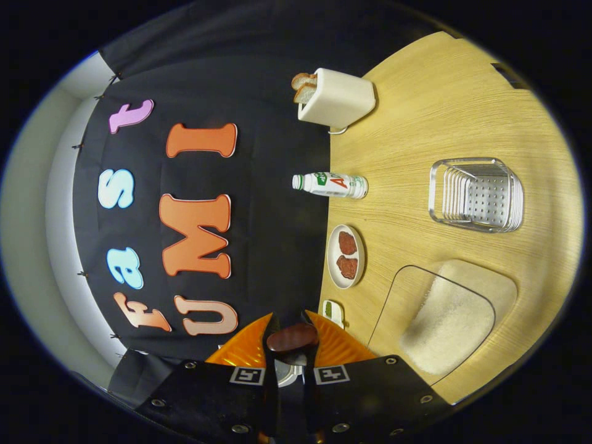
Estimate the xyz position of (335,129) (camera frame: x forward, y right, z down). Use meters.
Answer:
(0.624, 0.144, -0.375)

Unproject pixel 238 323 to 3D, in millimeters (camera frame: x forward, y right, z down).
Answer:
(868, -295, 596)

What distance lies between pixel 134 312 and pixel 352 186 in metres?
1.249

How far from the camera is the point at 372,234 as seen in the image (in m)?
0.464

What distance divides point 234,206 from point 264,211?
127mm

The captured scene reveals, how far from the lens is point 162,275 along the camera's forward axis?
73.2 cm

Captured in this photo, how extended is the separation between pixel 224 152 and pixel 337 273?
68.2 centimetres

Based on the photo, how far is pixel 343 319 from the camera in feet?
1.916

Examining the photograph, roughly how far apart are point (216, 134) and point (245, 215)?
41.7 cm

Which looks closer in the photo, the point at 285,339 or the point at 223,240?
the point at 285,339

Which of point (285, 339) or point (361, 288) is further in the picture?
point (361, 288)

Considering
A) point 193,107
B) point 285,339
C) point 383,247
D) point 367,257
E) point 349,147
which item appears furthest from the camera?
point 193,107

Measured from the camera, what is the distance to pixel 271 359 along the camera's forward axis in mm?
77

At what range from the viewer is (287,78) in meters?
0.719

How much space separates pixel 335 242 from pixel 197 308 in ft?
2.467

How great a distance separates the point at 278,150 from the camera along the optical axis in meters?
0.777

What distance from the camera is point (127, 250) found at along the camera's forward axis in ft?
2.194

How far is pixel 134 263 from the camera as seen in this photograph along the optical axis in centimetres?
68.6

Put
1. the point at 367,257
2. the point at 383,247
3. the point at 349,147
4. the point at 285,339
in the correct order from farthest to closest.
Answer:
the point at 349,147
the point at 367,257
the point at 383,247
the point at 285,339

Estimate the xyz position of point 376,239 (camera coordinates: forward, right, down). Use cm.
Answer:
(44.9, 19.5, 4.7)

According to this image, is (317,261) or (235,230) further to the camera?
(317,261)

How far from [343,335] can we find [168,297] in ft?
3.234

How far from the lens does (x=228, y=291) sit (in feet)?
2.704
